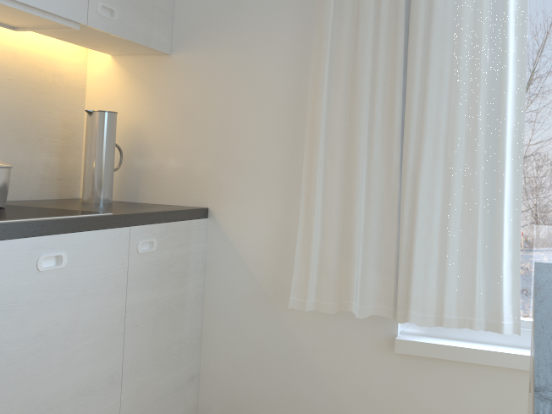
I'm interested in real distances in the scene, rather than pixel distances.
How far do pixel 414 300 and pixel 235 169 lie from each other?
2.77 ft

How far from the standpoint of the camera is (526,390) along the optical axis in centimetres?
257

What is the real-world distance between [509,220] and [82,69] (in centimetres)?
178

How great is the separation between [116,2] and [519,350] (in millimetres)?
1825

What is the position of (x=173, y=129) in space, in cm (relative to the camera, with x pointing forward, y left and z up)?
(297, 41, 31)

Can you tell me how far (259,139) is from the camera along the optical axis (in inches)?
112

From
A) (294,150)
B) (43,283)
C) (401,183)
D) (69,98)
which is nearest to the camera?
(43,283)

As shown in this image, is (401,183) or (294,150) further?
(294,150)

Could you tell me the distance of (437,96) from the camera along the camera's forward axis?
8.33ft

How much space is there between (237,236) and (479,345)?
3.15ft

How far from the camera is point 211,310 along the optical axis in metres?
2.94

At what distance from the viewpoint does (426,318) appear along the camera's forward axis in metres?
2.54

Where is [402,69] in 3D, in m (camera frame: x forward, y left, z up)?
(2.59, -0.44, 0.48)

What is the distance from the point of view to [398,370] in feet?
8.90

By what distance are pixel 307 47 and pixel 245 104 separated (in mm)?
324

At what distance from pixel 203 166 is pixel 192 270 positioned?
1.35 ft

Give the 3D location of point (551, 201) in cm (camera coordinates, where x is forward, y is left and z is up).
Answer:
(261, -95, 2)

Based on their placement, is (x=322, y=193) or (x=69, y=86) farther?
(x=69, y=86)

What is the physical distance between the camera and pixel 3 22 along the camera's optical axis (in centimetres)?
237

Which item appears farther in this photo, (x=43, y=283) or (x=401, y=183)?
(x=401, y=183)

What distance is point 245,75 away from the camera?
287cm

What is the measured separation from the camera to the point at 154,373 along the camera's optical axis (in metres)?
2.60

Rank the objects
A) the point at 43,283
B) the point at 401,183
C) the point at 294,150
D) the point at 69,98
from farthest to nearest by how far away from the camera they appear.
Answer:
the point at 69,98 > the point at 294,150 > the point at 401,183 > the point at 43,283
